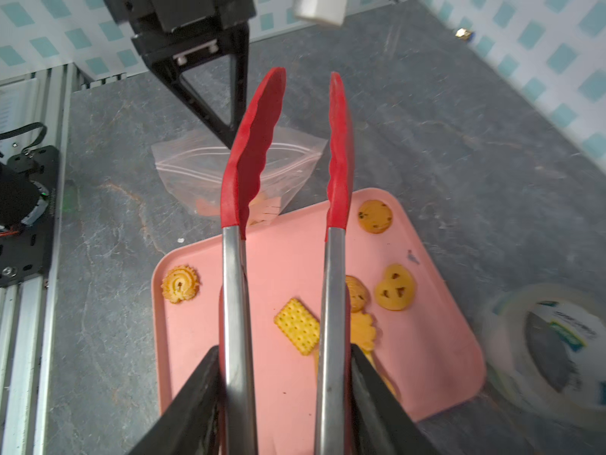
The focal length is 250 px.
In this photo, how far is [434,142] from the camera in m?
0.383

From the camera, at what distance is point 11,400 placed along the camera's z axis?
24.3 centimetres

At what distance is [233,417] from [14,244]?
1.352 feet

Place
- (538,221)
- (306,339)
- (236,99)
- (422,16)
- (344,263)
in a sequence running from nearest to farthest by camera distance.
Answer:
(344,263)
(236,99)
(306,339)
(538,221)
(422,16)

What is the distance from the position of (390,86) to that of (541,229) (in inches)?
11.07

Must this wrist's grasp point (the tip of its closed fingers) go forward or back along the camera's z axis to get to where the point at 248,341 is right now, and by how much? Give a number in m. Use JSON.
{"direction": "back", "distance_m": 0.018}

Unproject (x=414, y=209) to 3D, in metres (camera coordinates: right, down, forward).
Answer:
(0.141, -0.022, 0.337)

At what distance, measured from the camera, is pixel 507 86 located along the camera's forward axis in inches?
16.93

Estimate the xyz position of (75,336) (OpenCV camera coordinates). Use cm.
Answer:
(-25.1, 11.2, 26.6)

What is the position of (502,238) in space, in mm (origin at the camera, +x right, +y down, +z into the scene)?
(237, 12, 323)

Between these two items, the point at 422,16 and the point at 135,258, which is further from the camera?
the point at 422,16

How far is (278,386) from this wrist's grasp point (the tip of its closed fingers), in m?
0.184

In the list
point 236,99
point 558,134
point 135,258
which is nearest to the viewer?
point 236,99

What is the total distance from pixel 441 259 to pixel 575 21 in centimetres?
37.4

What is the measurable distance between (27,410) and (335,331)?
356 millimetres

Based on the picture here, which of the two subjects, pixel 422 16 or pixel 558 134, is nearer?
pixel 558 134

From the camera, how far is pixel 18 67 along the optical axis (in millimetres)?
429

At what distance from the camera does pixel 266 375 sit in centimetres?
25.5

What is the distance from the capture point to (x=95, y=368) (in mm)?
255

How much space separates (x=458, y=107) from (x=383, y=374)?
15.04 inches

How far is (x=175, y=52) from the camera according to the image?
0.462 ft

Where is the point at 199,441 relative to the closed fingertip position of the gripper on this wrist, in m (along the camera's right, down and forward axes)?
(-0.022, 0.005, -0.030)

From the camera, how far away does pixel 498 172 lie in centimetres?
36.2

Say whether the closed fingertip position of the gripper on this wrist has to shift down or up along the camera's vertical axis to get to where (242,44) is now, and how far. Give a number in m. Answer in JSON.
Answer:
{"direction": "up", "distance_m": 0.155}

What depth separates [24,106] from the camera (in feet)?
1.332

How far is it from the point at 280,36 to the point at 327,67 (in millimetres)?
126

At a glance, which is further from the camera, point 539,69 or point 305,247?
point 539,69
